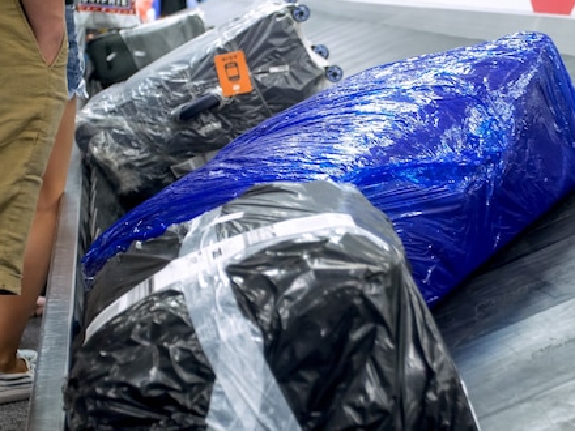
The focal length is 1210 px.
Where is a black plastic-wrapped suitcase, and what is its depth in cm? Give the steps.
Location: (201, 97)
Opposite edges: (92, 162), (303, 37)
Span in the image = √((303 - 92)² + (162 - 37)²) = 245 px
True span ≈ 56.6 cm
Depth = focal length × true span / span in the image = 1210 × 56.6 / 245 = 279.5 cm
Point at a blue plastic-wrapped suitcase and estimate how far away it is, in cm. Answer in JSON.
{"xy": [413, 154], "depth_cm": 193.9}
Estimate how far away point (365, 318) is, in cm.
149.2
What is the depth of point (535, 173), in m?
2.10
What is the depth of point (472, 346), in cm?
185.7
